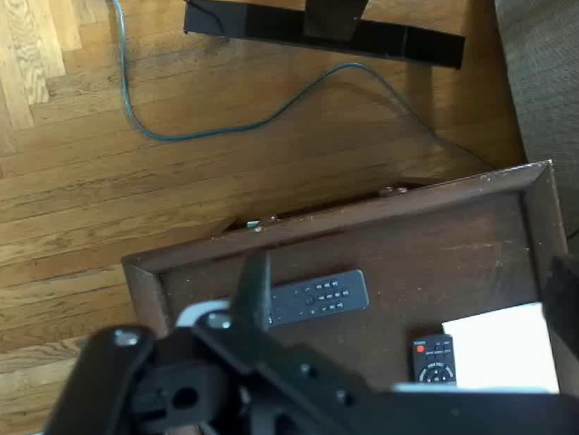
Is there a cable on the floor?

Yes, a bluish one.

Pixel (363, 105) vs the longer remote at (434, 360): is the first one farther from the camera? Answer yes or no.

yes

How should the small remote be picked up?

Gently by its sides, avoiding the buttons.

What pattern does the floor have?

The floor has narrow wooden boards with visible grain.

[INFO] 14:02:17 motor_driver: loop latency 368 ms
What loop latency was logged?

The logged loop latency was 368 ms.

